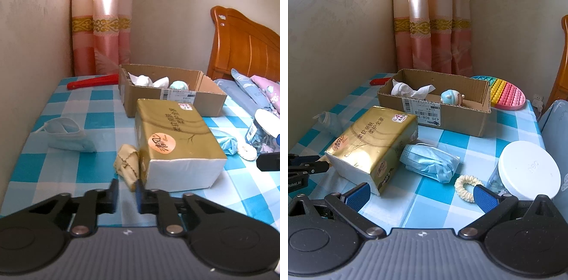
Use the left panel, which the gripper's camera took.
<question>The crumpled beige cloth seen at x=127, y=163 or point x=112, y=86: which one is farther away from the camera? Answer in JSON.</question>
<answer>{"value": "point x=112, y=86"}</answer>
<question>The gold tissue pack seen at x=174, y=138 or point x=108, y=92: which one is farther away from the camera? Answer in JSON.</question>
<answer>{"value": "point x=108, y=92"}</answer>
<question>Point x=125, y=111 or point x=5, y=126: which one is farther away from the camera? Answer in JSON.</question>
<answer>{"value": "point x=125, y=111"}</answer>
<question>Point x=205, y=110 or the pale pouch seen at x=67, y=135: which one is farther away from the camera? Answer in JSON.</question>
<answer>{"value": "point x=205, y=110"}</answer>
